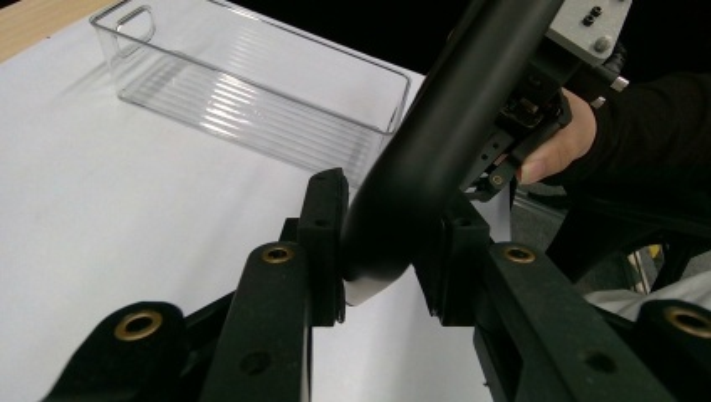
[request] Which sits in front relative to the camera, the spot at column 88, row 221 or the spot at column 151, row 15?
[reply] The spot at column 88, row 221.
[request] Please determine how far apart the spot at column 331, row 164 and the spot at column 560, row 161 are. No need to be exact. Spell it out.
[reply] One hundred ninety-four millimetres.
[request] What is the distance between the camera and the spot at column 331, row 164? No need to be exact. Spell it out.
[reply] Three hundred fifty-two millimetres.
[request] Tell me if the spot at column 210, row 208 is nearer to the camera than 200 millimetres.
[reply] No.
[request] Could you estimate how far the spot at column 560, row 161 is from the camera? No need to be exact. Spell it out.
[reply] Two hundred fifty-nine millimetres.
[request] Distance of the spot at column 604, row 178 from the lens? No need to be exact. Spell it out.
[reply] Three hundred sixteen millimetres.
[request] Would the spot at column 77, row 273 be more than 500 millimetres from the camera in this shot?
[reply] No.
